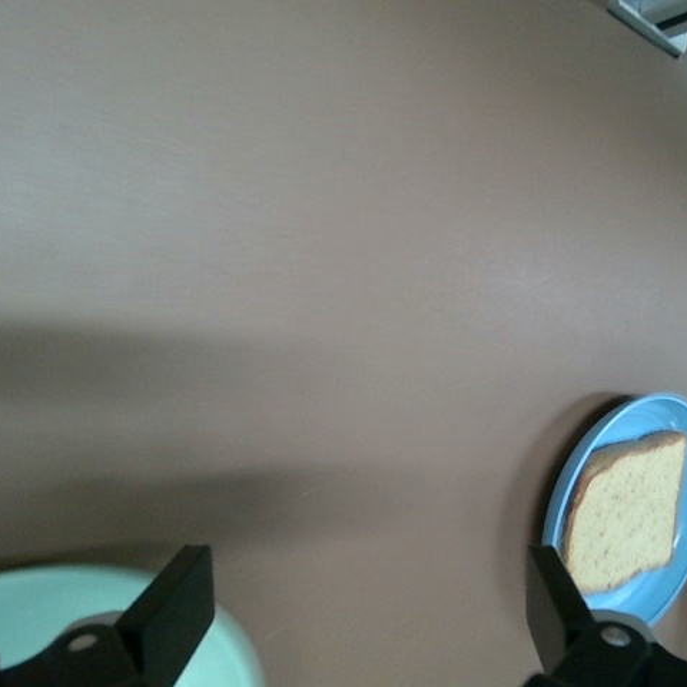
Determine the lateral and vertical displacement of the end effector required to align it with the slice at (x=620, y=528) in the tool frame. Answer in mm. Right by 171 millimeters and down by 94 millimeters
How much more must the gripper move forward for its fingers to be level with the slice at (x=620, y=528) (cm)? Approx. 24.4 centimeters
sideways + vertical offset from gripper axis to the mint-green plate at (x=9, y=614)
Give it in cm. Left by 14.9 centimeters and down by 4.9 centimeters
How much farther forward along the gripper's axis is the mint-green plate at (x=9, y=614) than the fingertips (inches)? Approx. 2.1 inches
